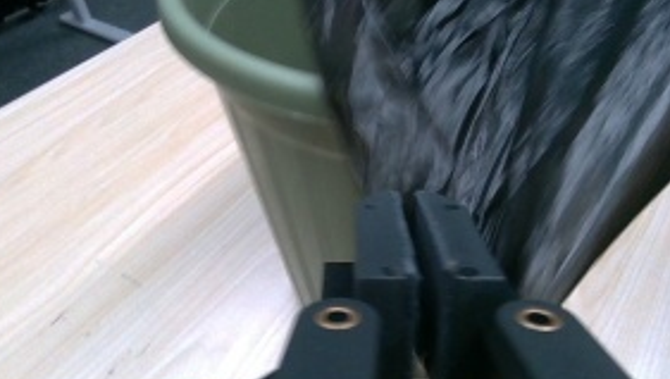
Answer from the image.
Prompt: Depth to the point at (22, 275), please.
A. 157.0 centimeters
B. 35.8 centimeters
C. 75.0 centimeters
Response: B. 35.8 centimeters

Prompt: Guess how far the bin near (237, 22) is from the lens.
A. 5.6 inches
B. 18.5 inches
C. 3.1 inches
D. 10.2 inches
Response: D. 10.2 inches

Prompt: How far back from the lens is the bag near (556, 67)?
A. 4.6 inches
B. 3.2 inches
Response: A. 4.6 inches

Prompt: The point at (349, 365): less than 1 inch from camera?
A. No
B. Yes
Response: A. No

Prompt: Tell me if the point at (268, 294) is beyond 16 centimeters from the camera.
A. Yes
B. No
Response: A. Yes

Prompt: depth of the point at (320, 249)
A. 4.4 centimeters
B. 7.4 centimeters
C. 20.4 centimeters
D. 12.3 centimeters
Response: C. 20.4 centimeters

